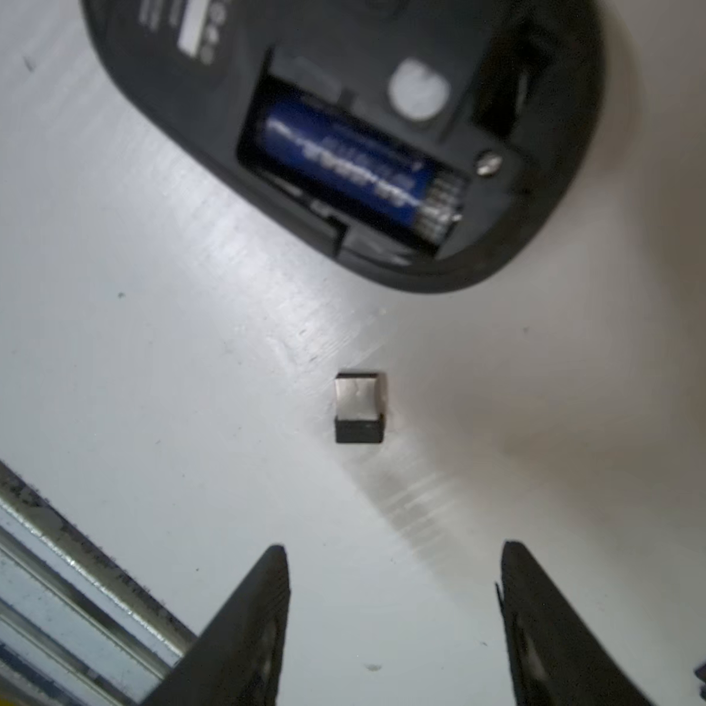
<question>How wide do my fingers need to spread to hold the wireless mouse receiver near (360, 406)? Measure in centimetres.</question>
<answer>1.5</answer>
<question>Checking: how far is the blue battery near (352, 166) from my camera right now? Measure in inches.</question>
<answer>3.1</answer>
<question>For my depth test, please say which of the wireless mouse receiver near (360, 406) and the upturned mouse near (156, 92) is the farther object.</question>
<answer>wireless mouse receiver</answer>
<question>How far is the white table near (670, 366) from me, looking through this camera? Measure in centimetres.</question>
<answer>10.9</answer>
